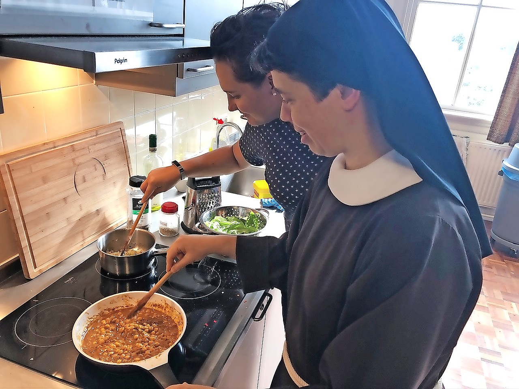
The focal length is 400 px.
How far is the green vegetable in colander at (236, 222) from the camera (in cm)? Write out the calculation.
Edges: (209, 227), (265, 220)
True size ≈ 21.8 cm
Size in the image = √((265 − 209)² + (227 − 220)²) = 56 px
Depth = focal length × true size ÷ size in the image = 400 × 21.8 ÷ 56 = 155.7 cm
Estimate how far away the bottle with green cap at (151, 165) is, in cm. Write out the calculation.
Edges: (153, 134), (153, 211)
True size ≈ 31.7 cm
Size in the image = 211 − 134 = 77 px
Depth = focal length × true size ÷ size in the image = 400 × 31.7 ÷ 77 = 164.7 cm
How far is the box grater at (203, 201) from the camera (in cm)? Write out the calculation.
Edges: (202, 177), (195, 233)
True size ≈ 21.7 cm
Size in the image = √((202 − 195)² + (233 − 177)²) = 56 px
Depth = focal length × true size ÷ size in the image = 400 × 21.7 ÷ 56 = 155.0 cm
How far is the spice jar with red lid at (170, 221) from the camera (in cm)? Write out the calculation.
Edges: (171, 201), (168, 237)
True size ≈ 13.1 cm
Size in the image = √((171 − 168)² + (237 − 201)²) = 36 px
Depth = focal length × true size ÷ size in the image = 400 × 13.1 ÷ 36 = 145.6 cm
